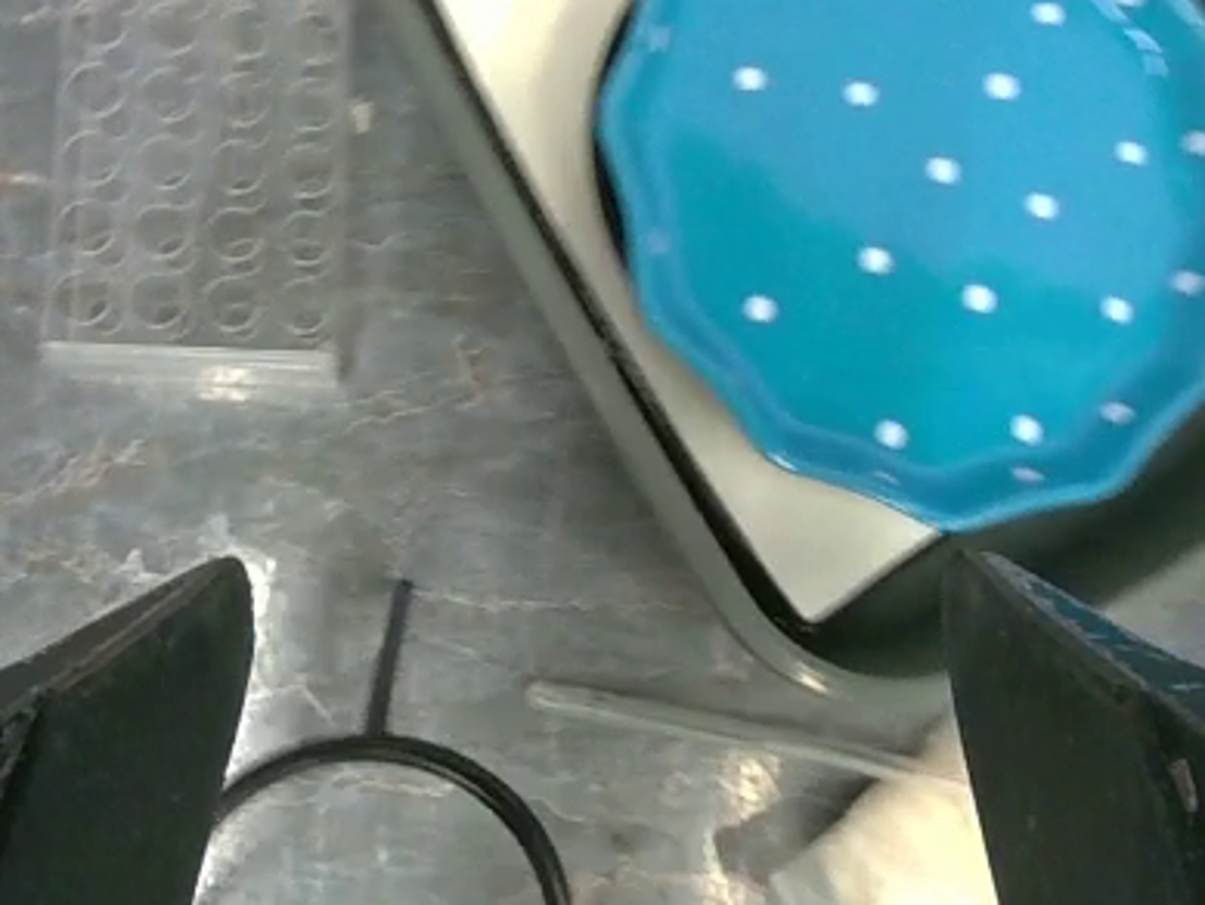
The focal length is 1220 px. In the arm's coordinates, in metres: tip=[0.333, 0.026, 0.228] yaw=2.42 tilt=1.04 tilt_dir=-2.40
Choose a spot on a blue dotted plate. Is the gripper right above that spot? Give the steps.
Blue dotted plate: at (918, 159)
Where the gripper would land: (472, 602)
Offset right in the picture ≈ 0.121 m
Offset up in the picture ≈ 0.123 m
Picture right, in the arm's axes = (cos(yaw), sin(yaw)) = (cos(2.42), sin(2.42)) = (-0.751, 0.661)
Picture up, in the arm's axes = (-sin(yaw), cos(yaw)) = (-0.661, -0.751)
Move = offset right × picture right + offset up × picture up = 0.121 × (-0.751, 0.661) + 0.123 × (-0.661, -0.751) = (-0.172, -0.012) m
Target = tip + move = (0.333, 0.026) + (-0.172, -0.012) = (0.161, 0.014) m
Length of the move = √((-0.172)² + (-0.012)²) = 0.172 m
Lined up (within 0.02 m)? 0.172 ≥ 0.02, so no
